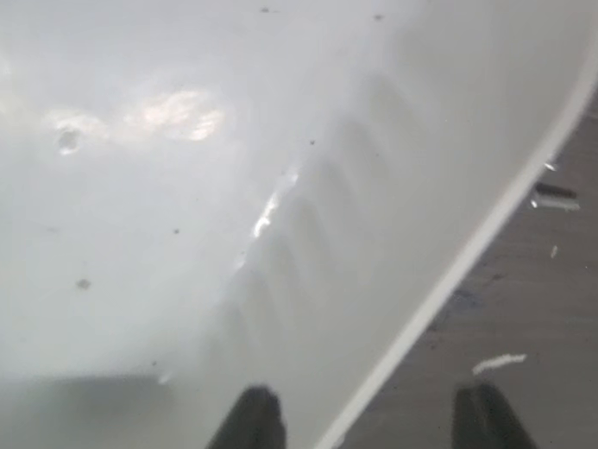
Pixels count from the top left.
Q1. does point (572, 165) exceed 20 inches in distance from the camera
(A) No
(B) Yes
A1. A

Q2. Quick one: depth of point (389, 119)?
(A) 13.4 inches
(B) 6.5 inches
(C) 27.7 inches
A2. B

Q3. What's the depth to point (82, 332)?
(A) 19.0 inches
(B) 29.3 inches
(C) 8.0 inches
(D) 12.3 inches
A3. C

Q4. Camera distance of point (82, 194)?
(A) 6.7 inches
(B) 4.2 inches
(C) 16.9 inches
(D) 10.6 inches
A4. A

Q5. What is the direct line distance between point (389, 119) and point (116, 344)?
(A) 4.6 inches
(B) 2.6 inches
A5. A

Q6. what depth is point (116, 344) at
(A) 4.7 inches
(B) 8.2 inches
(C) 14.5 inches
A6. B

Q7. distance from camera to point (199, 112)?
(A) 6.4 inches
(B) 12.0 inches
A7. A

